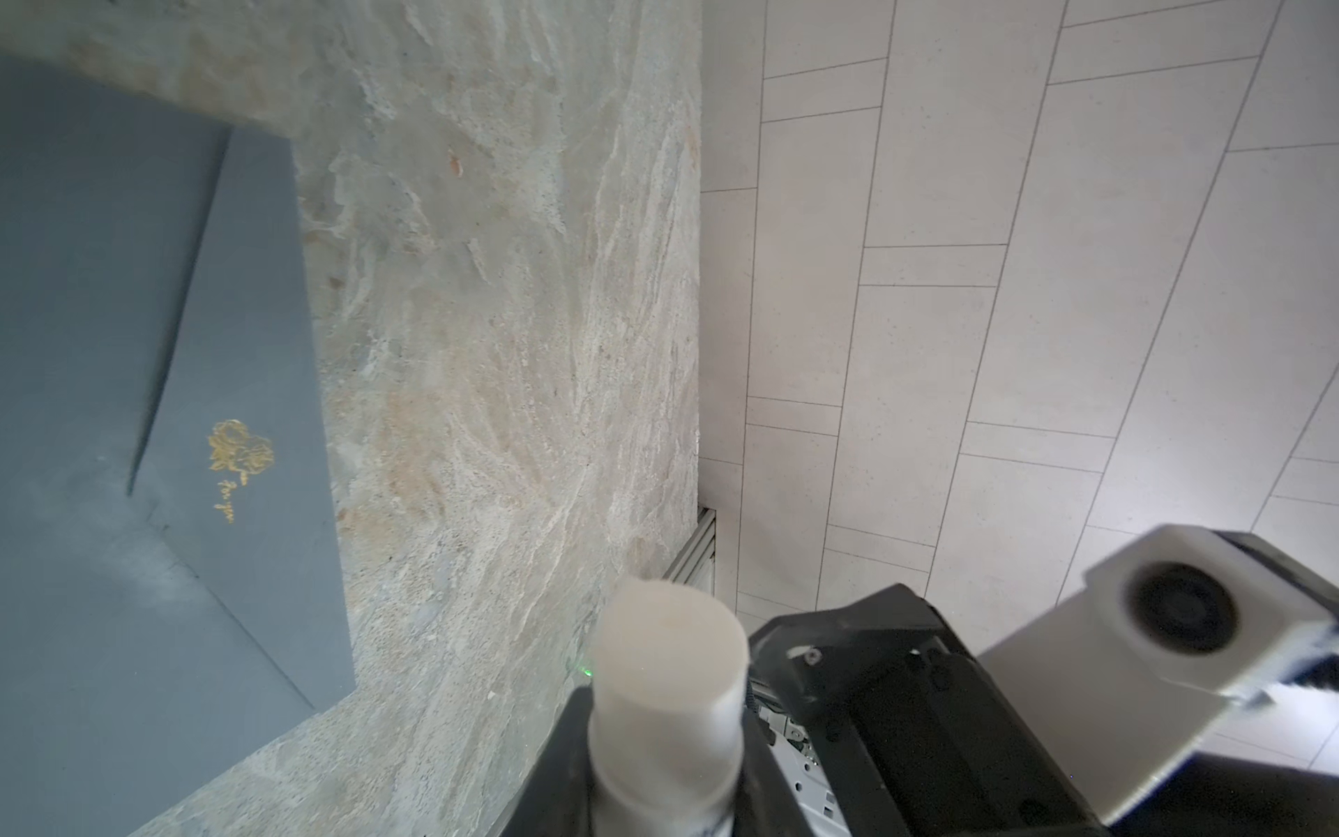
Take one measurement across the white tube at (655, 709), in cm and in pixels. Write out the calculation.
Physical span ≈ 2.0 cm
Edge pixels: (593, 707), (741, 713)
Span in pixels = √((741 - 593)² + (713 - 707)²) = 148 px
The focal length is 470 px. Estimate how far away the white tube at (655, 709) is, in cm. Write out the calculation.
Distance from the camera = focal length · physical span / span in pixels = 470 · 2.0 / 148 = 6.4 cm
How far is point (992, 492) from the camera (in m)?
0.55
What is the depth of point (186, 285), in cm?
15.2
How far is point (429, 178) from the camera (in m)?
0.22
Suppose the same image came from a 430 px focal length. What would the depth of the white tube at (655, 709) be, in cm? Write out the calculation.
Distance from the camera = focal length · physical span / span in pixels = 430 · 2.0 / 148 = 5.8 cm
